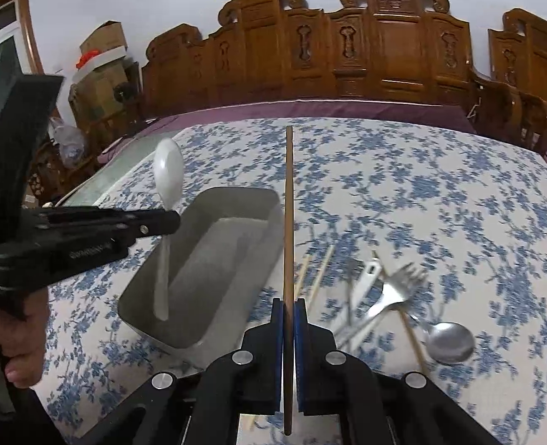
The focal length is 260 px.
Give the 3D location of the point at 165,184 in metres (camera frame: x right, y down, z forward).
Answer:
(-0.085, -0.031, 0.189)

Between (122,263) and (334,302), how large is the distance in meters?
0.324

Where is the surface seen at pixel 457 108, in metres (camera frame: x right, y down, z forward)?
(0.801, -0.534, 0.844)

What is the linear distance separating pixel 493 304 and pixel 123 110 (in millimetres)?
2127

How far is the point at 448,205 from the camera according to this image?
304 mm

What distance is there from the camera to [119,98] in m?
1.442

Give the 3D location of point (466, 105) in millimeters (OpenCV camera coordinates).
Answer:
(859, -560, 834)

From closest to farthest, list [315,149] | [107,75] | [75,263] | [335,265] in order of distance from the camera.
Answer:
[75,263], [335,265], [315,149], [107,75]

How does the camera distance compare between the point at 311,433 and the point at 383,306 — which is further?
the point at 383,306

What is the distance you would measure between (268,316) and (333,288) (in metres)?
0.072

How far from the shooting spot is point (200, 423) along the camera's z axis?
1.86 inches

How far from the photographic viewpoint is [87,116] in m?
1.458

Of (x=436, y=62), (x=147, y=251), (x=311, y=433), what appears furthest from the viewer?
(x=436, y=62)

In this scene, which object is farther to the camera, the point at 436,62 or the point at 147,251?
the point at 436,62

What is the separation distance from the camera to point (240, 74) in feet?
4.252

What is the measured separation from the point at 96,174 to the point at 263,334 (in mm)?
951

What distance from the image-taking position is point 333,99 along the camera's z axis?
1126 mm

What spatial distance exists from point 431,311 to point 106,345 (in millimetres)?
373

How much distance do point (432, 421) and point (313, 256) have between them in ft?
0.814

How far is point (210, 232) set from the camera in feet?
1.166

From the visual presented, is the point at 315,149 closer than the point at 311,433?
No

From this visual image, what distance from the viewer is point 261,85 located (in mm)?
1273

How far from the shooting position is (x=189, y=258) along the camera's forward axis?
0.327 meters
